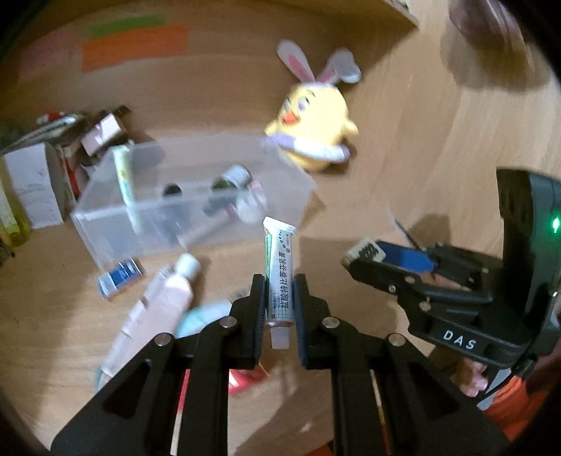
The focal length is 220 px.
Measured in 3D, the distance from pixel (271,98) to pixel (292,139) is 16 cm.
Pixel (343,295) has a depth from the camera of 22 cm.
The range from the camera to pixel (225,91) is 36 cm.
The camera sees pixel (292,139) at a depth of 34 cm.
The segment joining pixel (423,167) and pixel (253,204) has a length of 28 cm.
